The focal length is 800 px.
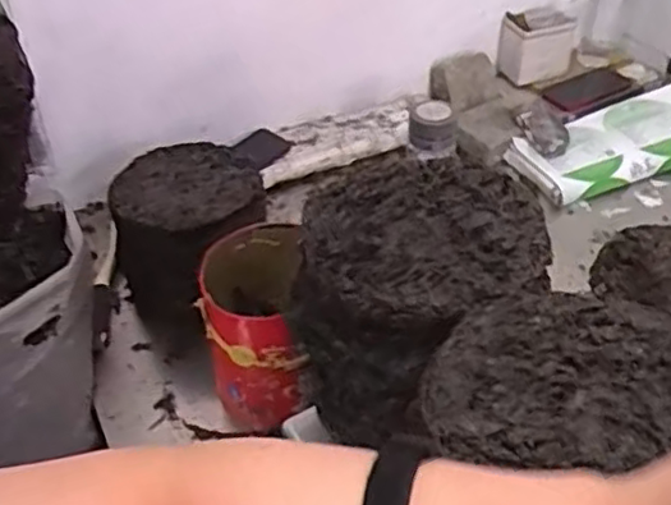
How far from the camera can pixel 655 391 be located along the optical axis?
48.9 cm

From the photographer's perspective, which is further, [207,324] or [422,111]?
[422,111]

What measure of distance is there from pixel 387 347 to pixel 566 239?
0.68 m

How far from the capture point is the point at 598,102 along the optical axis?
54.00 inches

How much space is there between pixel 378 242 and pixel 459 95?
31.24 inches

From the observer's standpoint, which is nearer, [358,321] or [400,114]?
[358,321]

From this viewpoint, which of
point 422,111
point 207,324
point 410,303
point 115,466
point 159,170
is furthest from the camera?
point 422,111

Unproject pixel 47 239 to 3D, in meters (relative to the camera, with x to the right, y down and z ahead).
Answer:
(-0.368, -0.016, 1.033)

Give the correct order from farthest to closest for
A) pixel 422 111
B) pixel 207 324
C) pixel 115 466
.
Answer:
1. pixel 422 111
2. pixel 207 324
3. pixel 115 466

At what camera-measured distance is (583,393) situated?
1.604 ft

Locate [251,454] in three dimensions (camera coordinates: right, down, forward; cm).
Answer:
(-4.0, 9.6, 38.1)

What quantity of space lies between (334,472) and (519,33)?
1162 mm

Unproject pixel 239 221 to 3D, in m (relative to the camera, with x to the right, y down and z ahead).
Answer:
(-0.113, -0.036, 0.947)

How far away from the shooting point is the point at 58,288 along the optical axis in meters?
0.93

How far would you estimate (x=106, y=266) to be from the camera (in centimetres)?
114.8

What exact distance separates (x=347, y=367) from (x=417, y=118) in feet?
1.92

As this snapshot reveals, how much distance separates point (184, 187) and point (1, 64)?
25.4cm

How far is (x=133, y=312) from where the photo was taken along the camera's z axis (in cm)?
107.7

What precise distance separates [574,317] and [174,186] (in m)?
0.62

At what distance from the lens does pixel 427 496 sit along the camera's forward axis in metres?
0.35

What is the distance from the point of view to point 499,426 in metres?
0.47

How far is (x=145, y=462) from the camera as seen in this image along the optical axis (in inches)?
14.64

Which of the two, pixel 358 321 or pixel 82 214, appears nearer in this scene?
pixel 358 321
